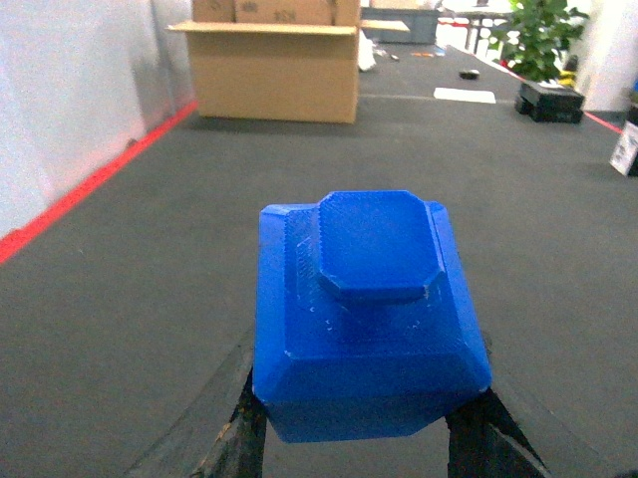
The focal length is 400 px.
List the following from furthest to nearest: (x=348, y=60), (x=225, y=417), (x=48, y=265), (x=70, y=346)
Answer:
(x=348, y=60)
(x=48, y=265)
(x=70, y=346)
(x=225, y=417)

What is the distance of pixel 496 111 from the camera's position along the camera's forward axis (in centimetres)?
131.1

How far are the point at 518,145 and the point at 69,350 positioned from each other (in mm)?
1044

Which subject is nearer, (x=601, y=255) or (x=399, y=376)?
(x=399, y=376)

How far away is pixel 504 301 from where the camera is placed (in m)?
0.52

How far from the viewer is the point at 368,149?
0.98 meters

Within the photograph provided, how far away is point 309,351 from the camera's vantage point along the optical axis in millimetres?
69

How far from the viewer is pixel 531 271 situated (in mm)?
571

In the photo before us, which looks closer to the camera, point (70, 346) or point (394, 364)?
point (394, 364)

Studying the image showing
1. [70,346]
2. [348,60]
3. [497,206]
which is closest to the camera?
[70,346]

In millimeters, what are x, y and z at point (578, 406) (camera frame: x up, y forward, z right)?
(-154, 390, 245)

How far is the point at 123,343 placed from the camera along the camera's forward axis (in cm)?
45.4

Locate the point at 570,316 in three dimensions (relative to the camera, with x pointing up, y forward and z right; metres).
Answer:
(-0.084, 0.495, 0.301)

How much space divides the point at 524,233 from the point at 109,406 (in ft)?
2.05

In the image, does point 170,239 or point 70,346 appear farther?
point 170,239

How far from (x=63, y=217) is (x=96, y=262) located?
173mm

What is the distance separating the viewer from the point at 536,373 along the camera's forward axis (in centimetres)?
42.0

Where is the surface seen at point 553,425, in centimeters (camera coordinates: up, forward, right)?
(-3.0, 6.9, 3.9)

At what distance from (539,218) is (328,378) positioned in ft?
2.43

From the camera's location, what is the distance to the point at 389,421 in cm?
8.7

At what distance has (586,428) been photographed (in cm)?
37.0

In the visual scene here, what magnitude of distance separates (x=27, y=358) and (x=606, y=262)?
0.76 meters

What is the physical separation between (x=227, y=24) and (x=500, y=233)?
83.4cm
